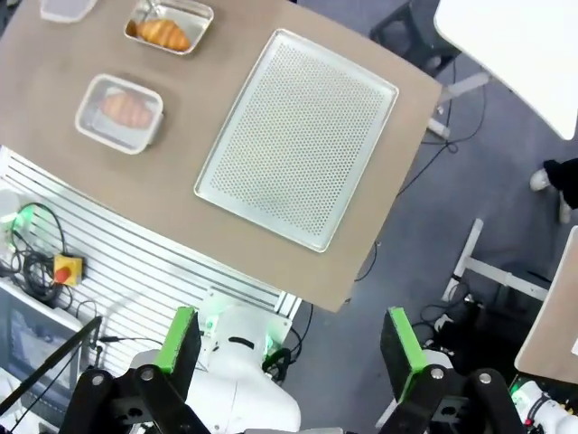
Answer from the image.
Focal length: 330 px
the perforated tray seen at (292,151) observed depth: 27 inches.
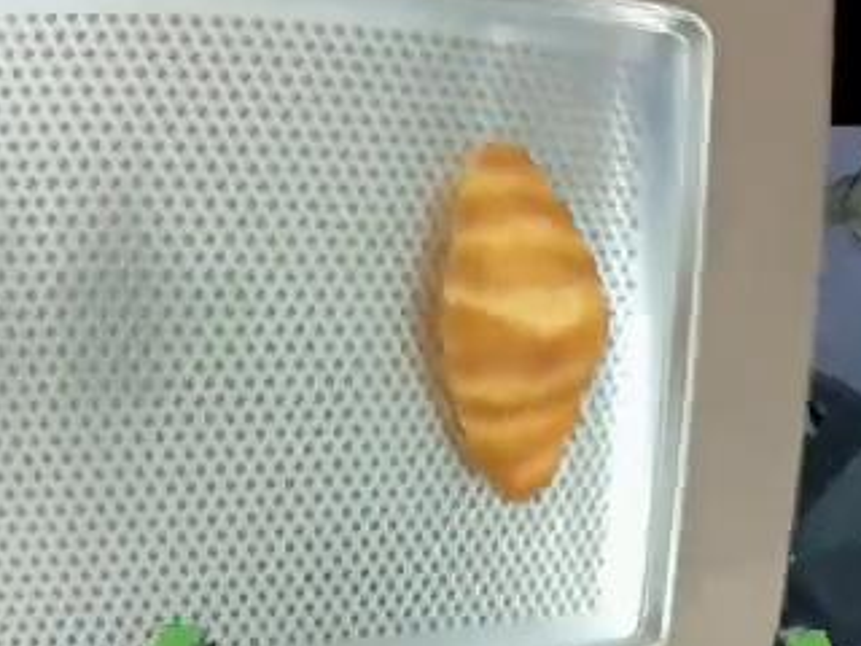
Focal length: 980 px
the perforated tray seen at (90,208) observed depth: 14 inches.
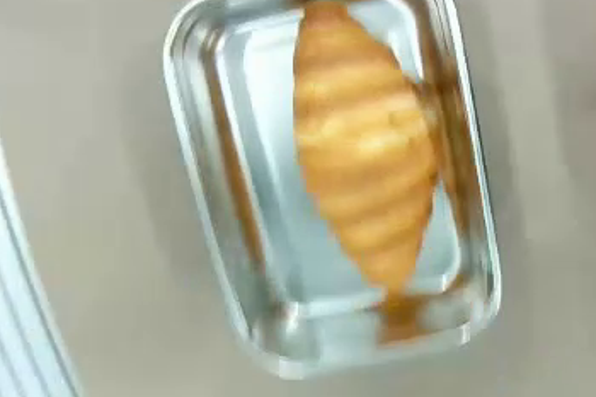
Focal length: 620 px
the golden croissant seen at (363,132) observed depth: 11 inches.
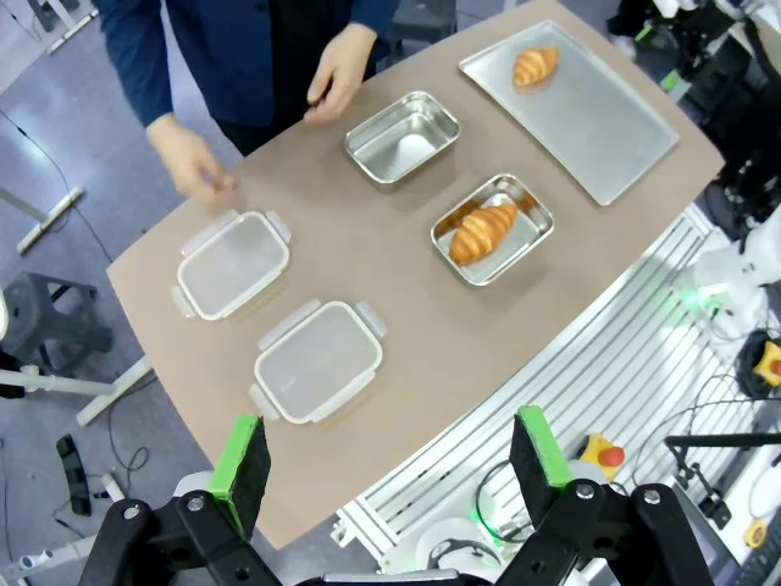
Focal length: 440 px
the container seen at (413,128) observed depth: 31 inches.
